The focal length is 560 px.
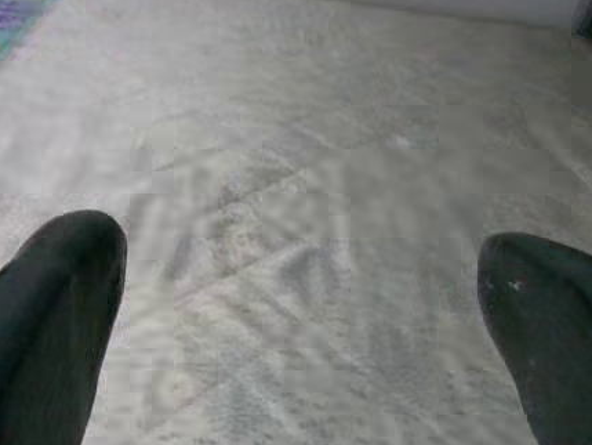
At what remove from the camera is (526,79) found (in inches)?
46.23

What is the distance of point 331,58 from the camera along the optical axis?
108.7cm

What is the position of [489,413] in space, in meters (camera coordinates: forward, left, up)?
(0.511, -0.173, -0.172)

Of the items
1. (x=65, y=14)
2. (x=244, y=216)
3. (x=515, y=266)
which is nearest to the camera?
(x=515, y=266)

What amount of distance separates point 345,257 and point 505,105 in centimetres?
59.0

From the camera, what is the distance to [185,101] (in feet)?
2.818

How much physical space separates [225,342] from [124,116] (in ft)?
1.404

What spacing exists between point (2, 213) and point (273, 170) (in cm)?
34.1

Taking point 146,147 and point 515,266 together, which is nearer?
point 515,266

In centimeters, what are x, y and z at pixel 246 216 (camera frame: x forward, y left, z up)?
(67.0, 6.2, 0.8)

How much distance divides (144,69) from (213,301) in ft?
1.725

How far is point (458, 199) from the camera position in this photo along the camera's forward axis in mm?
778

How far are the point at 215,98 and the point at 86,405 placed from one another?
83.6 centimetres

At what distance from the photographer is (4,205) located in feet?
2.008

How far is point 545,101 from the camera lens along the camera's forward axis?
110.3 centimetres

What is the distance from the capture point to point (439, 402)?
1.672 ft

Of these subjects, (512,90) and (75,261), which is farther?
(512,90)

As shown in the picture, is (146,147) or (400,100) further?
(400,100)

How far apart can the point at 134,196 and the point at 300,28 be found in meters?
0.690

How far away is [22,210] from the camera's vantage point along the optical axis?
1.997 feet

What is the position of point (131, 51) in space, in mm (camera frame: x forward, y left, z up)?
(968, 294, 305)

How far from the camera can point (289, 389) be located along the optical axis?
0.492 meters

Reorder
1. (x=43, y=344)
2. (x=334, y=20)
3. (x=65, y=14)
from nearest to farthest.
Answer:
(x=43, y=344)
(x=65, y=14)
(x=334, y=20)
